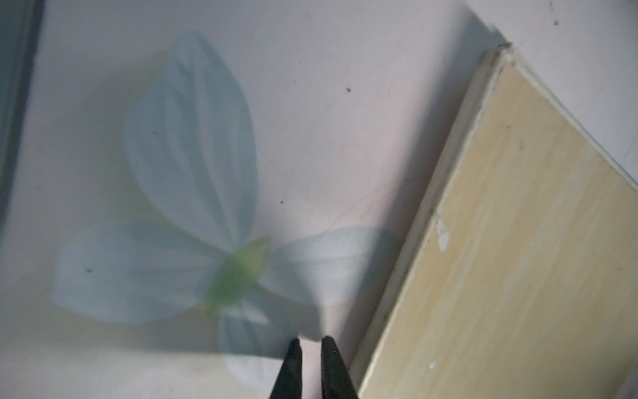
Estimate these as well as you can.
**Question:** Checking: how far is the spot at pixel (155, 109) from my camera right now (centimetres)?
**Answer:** 6.3

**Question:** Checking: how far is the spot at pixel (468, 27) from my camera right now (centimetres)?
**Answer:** 8.6

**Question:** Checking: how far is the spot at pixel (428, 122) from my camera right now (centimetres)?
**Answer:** 9.1

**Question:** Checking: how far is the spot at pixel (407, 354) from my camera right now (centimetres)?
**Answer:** 11.0

